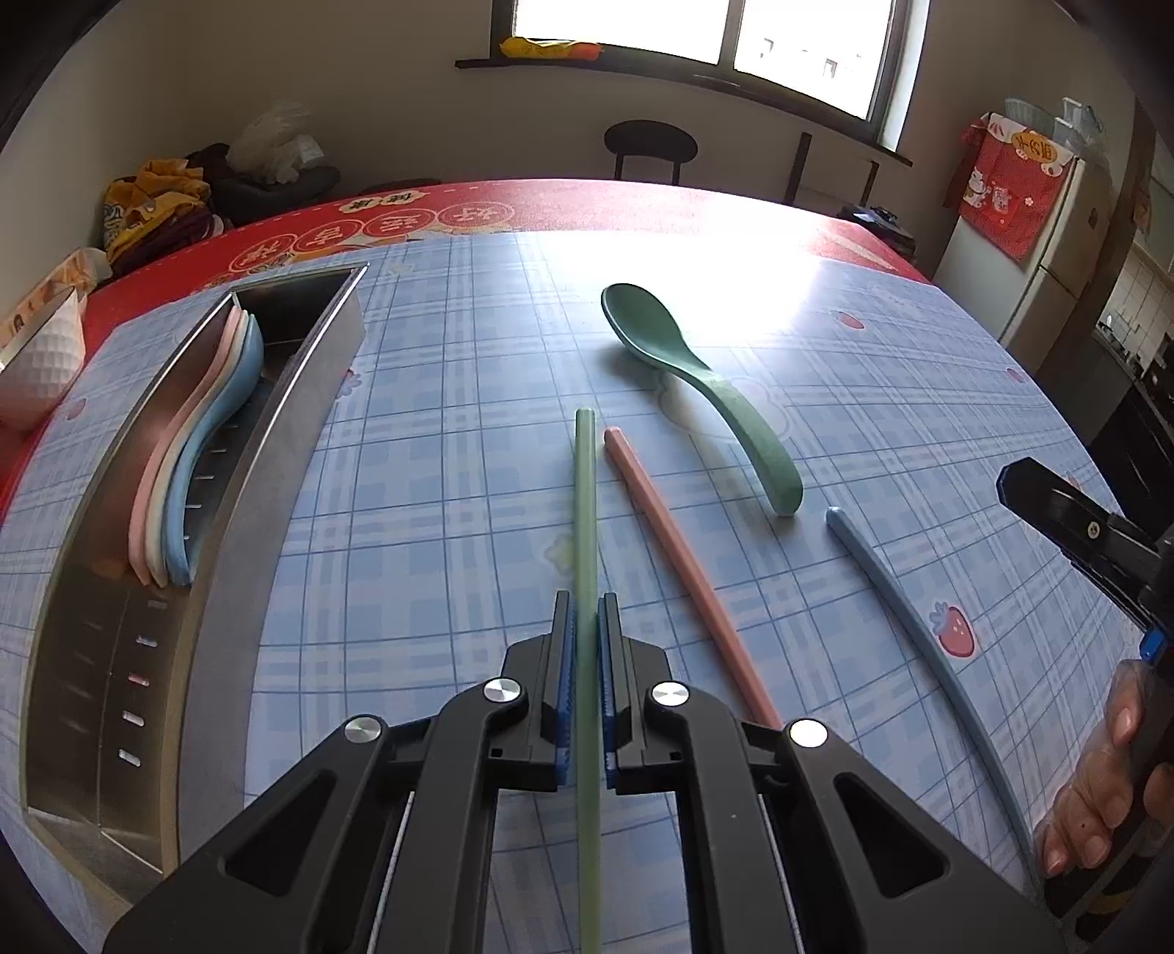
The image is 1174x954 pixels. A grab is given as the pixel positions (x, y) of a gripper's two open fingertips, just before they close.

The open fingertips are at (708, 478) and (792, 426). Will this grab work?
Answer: No

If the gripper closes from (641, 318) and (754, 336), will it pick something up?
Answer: No

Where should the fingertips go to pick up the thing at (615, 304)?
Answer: [[655, 418], [745, 387]]

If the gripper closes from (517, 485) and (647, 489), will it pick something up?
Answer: Yes

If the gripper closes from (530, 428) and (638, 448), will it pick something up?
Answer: Yes

